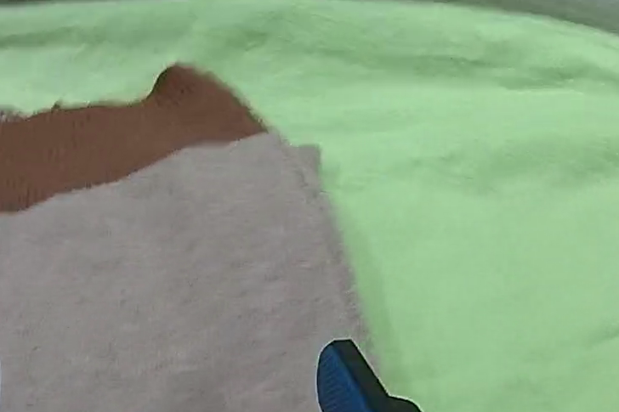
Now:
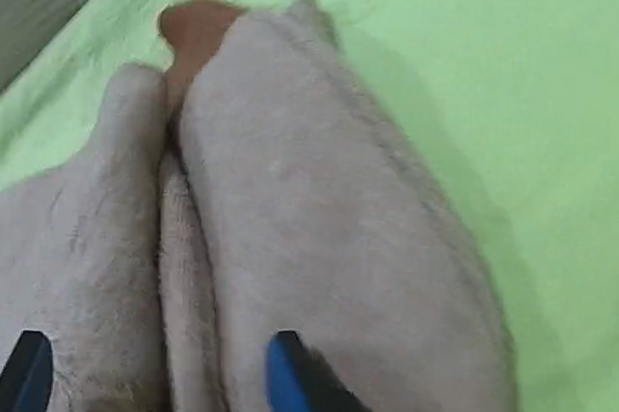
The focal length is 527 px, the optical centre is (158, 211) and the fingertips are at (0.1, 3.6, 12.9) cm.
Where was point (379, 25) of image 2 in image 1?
[358, 203]
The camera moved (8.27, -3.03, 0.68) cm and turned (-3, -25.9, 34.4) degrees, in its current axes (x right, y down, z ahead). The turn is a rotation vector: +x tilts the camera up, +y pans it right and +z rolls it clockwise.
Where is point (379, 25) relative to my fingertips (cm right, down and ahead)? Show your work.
Same point in image 1: (358, 203)
Lens distortion: large, but it mostly cancels out here
Corrected for the turn = (358, 203) rotated by (3, 25.9, -34.4) degrees = (630, -68)
Parallax in x = 630 − 379 = 251 px
Pixels from centre = 630 − 158 = 472 px
Depth = (focal length × move right − pixels from centre × move ahead) ÷ parallax = (527 × 8.27 − 472 × 0.68) ÷ 251 = (4358.29 − 320.96) ÷ 251 = 4037.33 ÷ 251 = 16.1 cm
Right of the camera ≈ 7.6 cm
Down from the camera ≈ -6.4 cm
From the fingertips = (right, down, depth) − fingertips = (7.6, -6.4, 16.1) − (0.1, 3.6, 12.9) = (7.5, -10.0, 3.2) cm
Would closing now pinch that exact spot? no
